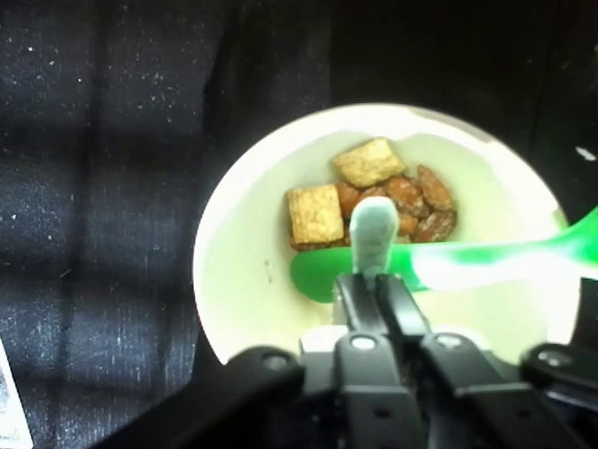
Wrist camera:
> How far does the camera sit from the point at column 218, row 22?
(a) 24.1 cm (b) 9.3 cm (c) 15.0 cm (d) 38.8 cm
(a)
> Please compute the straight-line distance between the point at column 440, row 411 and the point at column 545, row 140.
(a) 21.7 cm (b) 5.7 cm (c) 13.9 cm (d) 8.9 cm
(c)
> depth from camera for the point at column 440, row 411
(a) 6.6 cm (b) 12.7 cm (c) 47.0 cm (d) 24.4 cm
(b)
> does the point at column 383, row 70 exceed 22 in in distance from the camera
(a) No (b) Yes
(a)
